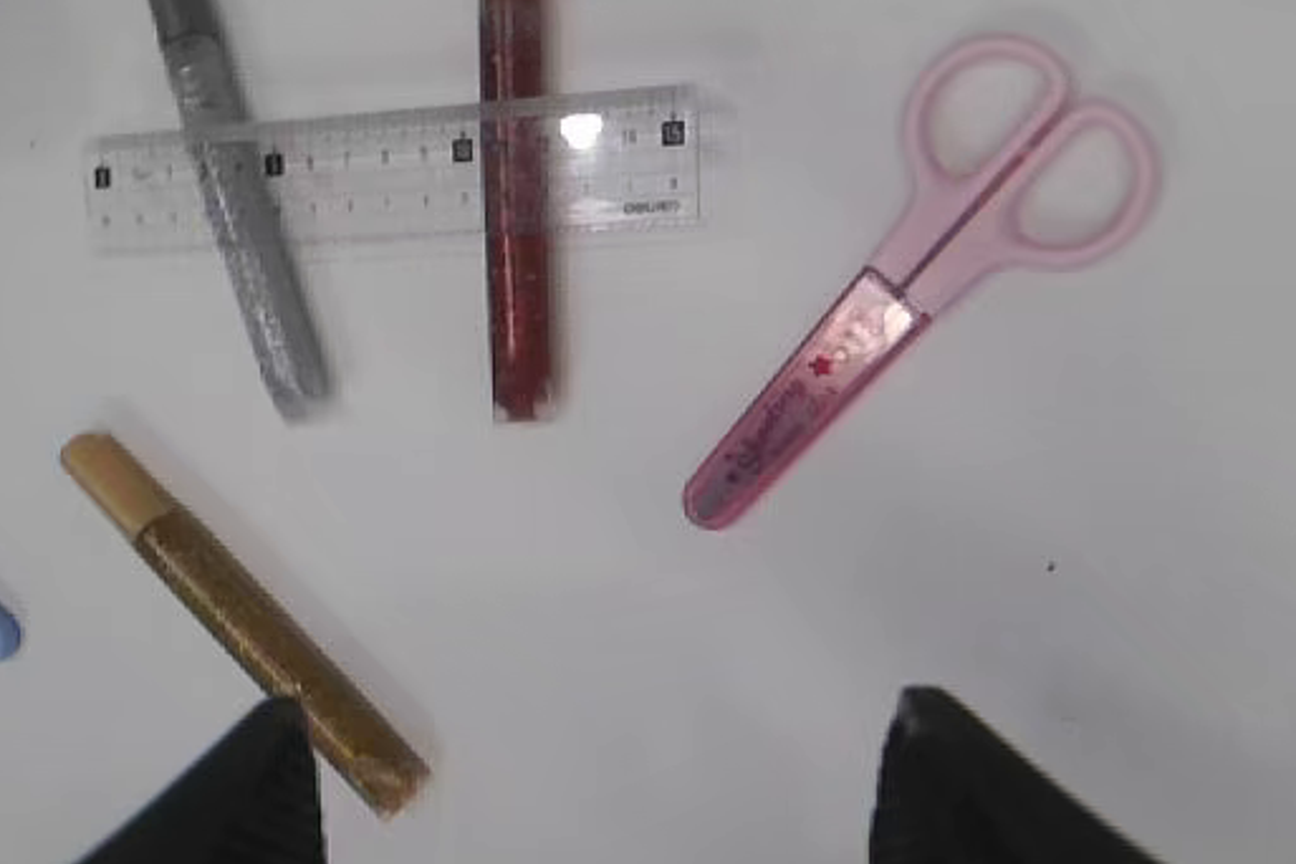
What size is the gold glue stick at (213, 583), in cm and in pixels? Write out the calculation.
True size ≈ 13.0 cm
Opposite edges: (79, 437), (408, 796)
Size in pixels = √((408 − 79)² + (796 − 437)²) = 487 px
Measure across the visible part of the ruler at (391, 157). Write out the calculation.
True size ≈ 2.9 cm
Opposite edges: (388, 113), (399, 239)
Size in pixels = √((399 − 388)² + (239 − 113)²) = 126 px
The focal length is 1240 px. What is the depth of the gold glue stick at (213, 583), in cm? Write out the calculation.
Depth = focal length × true size / size in pixels = 1240 × 13.0 / 487 = 33.1 cm
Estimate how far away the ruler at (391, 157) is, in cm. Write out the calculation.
Depth = focal length × true size / size in pixels = 1240 × 2.9 / 126 = 28.5 cm
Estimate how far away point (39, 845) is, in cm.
36.7
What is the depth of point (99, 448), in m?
0.33
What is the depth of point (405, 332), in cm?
31.0
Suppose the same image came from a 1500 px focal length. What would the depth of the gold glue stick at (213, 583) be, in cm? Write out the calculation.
Depth = focal length × true size / size in pixels = 1500 × 13.0 / 487 = 40.0 cm
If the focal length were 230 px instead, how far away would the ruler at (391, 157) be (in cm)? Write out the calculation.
Depth = focal length × true size / size in pixels = 230 × 2.9 / 126 = 5.3 cm
